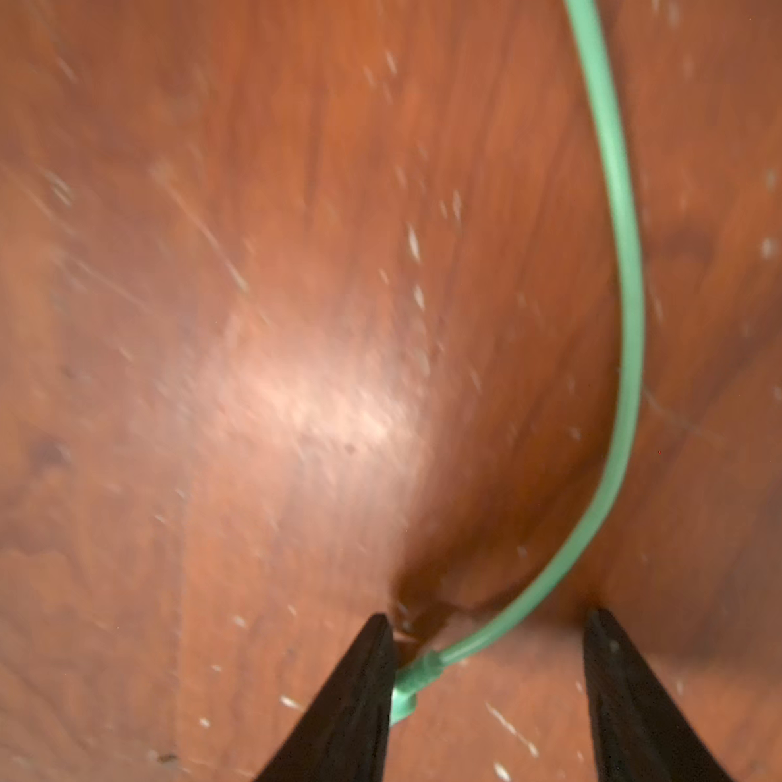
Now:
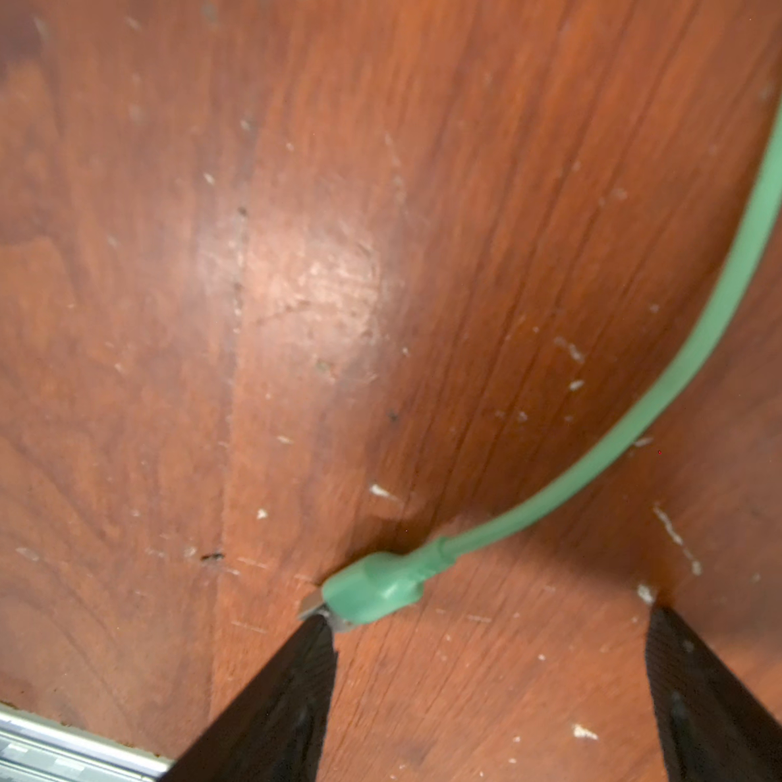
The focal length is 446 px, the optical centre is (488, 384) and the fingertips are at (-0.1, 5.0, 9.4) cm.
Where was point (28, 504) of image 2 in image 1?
[28, 723]
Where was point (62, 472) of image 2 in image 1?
[56, 697]
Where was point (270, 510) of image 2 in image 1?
[210, 720]
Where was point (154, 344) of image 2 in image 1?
[125, 610]
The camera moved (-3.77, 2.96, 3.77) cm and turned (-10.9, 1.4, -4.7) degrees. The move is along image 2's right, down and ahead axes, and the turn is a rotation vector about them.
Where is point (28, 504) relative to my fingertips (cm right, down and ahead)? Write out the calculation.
In image 1: (28, 723)
Lens distortion: small, but non-square pixels can throw off triangulation
Depth ≈ 10.1 cm
Right of the camera = (x - centre x) * depth / focal length = (28 - 488) * 10.1 / 446 = -10.4 cm
Down from the camera = (y - centre y) * depth / focal length = (504 - 384) * 10.1 / 446 = 2.7 cm
From the fingertips = (right, down, depth) - fingertips = (-10.4, 2.7, 10.1) - (-0.1, 5.0, 9.4) = (-10.3, -2.3, 0.7) cm
Would closing now pinch that exact spot? no
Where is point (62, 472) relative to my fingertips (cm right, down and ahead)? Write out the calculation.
In image 1: (56, 697)
Lens distortion: small, but non-square pixels can throw off triangulation
Depth ≈ 9.5 cm
Right of the camera = (x - centre x) * depth / focal length = (62 - 488) * 9.5 / 446 = -9.1 cm
Down from the camera = (y - centre y) * depth / focal length = (472 - 384) * 9.5 / 446 = 1.9 cm
From the fingertips = (right, down, depth) - fingertips = (-9.1, 1.9, 9.5) - (-0.1, 5.0, 9.4) = (-9.0, -3.1, 0.1) cm
Would closing now pinch that exact spot? no
